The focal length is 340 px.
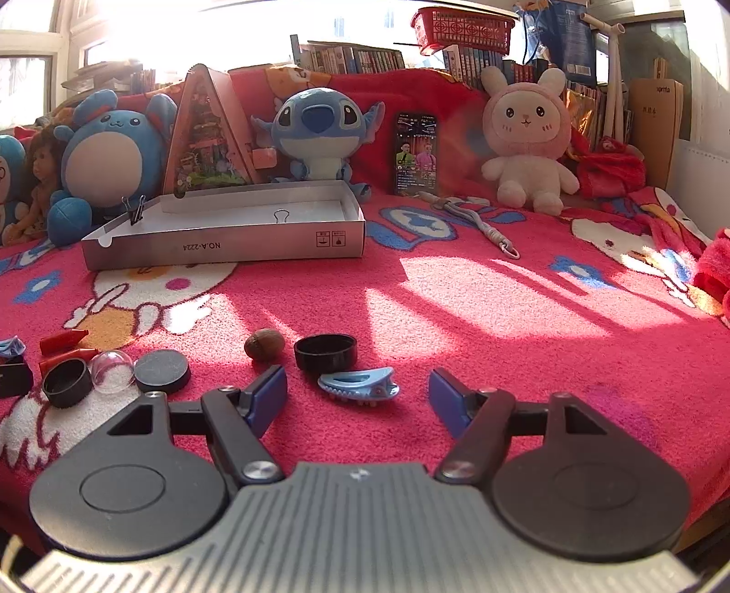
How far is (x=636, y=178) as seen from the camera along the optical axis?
17.96 inches

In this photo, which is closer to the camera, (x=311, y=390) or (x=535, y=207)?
(x=311, y=390)

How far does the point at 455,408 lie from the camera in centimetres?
10.6

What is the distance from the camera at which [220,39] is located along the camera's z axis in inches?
25.51

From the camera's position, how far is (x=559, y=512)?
0.039 m

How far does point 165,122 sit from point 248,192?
21.2 cm

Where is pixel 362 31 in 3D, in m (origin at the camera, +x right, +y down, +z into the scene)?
(0.002, -0.598, 0.618)

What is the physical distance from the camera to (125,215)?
365 millimetres

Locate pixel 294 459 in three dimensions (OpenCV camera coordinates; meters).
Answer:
(-0.028, 0.070, 0.127)

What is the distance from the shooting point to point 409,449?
0.434 feet

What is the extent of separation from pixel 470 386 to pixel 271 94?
60.1 cm

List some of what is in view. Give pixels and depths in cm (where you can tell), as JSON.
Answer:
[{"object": "phone", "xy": [415, 153], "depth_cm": 57.5}, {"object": "nut", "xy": [263, 345], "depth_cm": 18.3}, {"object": "cord", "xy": [479, 219]}, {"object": "open grey box", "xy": [228, 247], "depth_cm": 29.5}, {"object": "black cap", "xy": [325, 351]}, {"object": "binder clip", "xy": [282, 215]}]

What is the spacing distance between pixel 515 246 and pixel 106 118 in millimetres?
662

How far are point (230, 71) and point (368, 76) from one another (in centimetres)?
27.5

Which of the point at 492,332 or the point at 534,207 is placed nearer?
the point at 492,332

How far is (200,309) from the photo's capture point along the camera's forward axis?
0.757 ft

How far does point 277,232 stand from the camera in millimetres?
297

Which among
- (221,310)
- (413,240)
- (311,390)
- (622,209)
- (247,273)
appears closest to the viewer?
(311,390)
